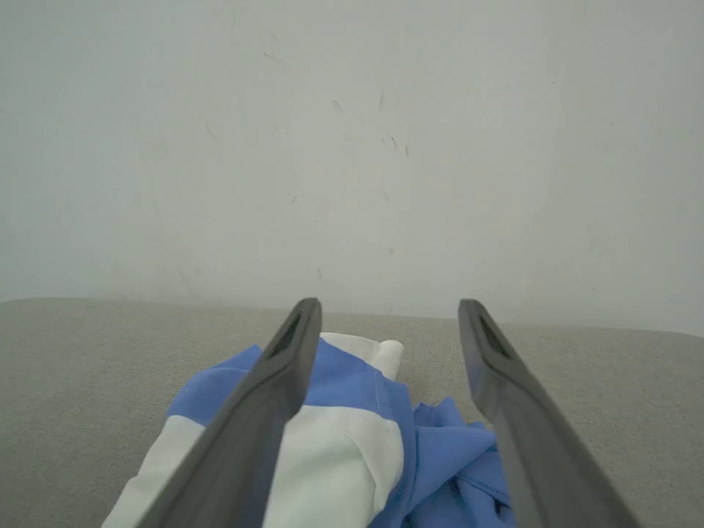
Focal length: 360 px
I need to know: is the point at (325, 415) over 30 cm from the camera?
No.
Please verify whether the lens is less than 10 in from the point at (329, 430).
Yes.
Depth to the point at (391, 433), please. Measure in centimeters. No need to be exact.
19 cm.
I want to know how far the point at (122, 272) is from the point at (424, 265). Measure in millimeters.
Somewhere around 576 mm.
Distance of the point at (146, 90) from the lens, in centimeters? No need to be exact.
57 cm.
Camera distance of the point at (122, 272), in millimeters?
It's 736 mm away.
